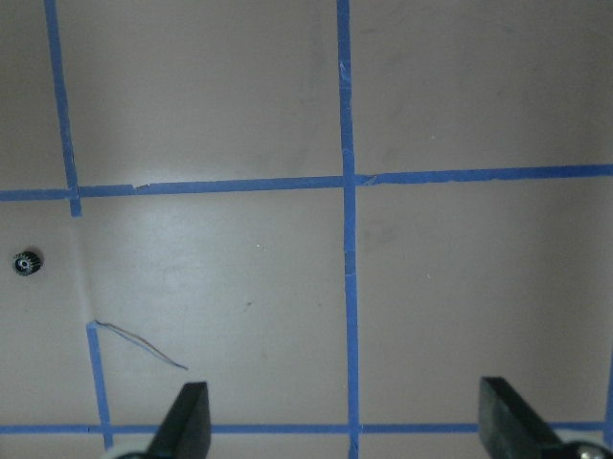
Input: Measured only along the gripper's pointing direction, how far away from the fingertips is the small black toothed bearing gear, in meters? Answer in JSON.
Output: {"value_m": 0.249}
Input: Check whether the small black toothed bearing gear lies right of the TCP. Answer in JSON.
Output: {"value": false}
